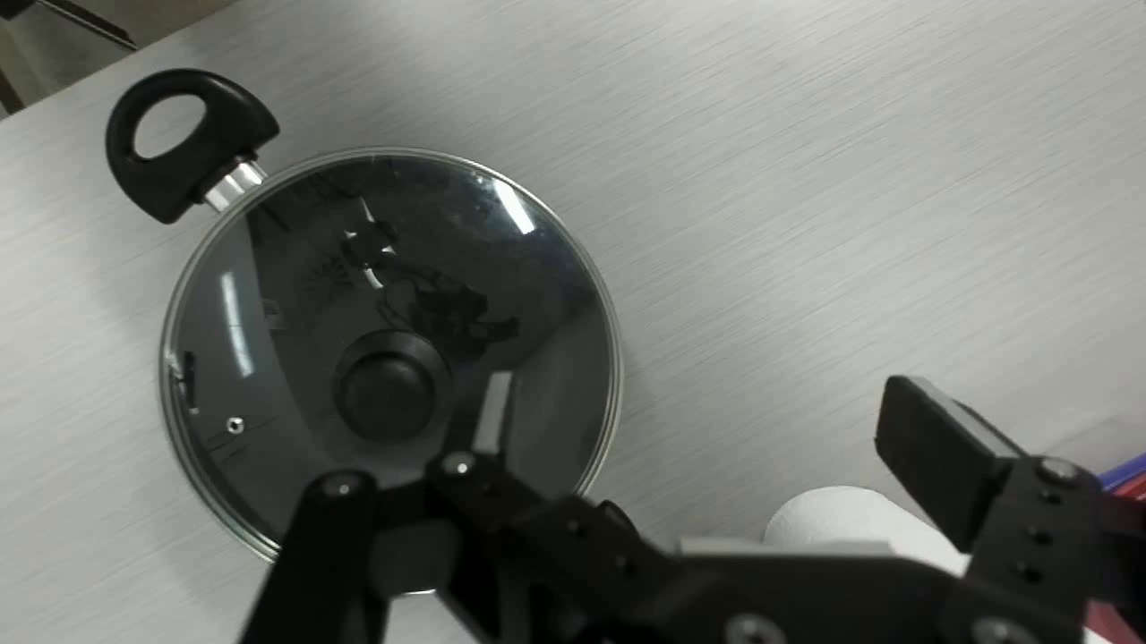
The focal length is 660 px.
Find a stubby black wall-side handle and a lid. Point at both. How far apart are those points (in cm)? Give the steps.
Stubby black wall-side handle: at (165, 182), depth ≈ 33.8 cm
Lid: at (388, 369), depth ≈ 31.3 cm
Difference across the image ≈ 15.4 cm
Depth difference = 33.8 − 31.3 = 2.5 cm
Total distance = √(difference across the image² + depth difference²) = √(15.4² + 2.5²) = 15.6 cm
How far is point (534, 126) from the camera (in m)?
0.45
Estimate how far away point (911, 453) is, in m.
0.15
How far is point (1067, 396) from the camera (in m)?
0.53
